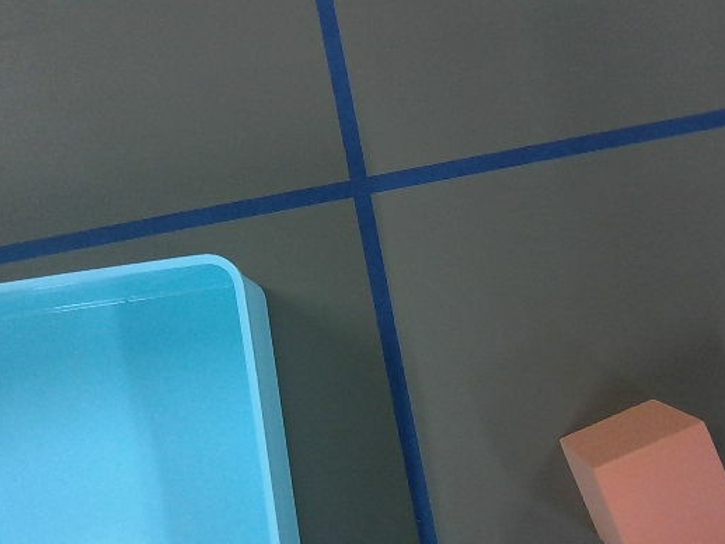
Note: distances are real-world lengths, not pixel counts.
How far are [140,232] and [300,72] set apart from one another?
0.129 meters

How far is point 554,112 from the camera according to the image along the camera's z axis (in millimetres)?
374

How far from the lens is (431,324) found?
37.0 cm

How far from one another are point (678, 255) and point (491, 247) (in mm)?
108

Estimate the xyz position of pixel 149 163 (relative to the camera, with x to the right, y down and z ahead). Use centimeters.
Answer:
(-12.1, -6.2, 37.7)

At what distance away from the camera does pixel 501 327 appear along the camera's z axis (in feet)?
1.211

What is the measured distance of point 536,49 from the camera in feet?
1.229

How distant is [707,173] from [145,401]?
346 mm

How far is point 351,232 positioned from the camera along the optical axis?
0.373 metres

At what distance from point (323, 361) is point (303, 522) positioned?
3.63 inches

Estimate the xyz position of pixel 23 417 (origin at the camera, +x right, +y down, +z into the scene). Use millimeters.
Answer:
(-188, 81, 365)

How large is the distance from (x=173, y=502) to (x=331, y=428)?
0.096 meters

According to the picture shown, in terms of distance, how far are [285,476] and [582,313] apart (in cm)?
18.8

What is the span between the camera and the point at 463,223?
372 millimetres

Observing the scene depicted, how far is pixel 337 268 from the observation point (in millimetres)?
372

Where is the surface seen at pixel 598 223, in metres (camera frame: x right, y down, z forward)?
(0.135, -0.028, 0.370)

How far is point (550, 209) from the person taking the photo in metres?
0.371

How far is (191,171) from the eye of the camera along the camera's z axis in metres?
0.376
